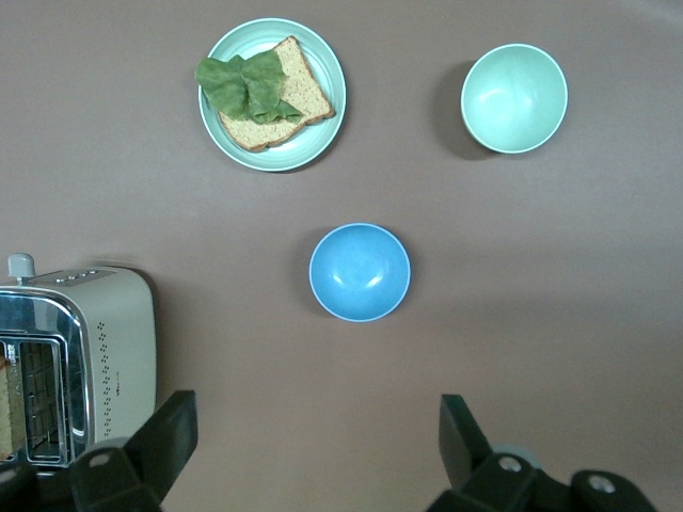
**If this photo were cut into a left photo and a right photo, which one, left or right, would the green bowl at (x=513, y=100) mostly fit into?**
right

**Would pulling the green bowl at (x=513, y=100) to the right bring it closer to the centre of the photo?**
no

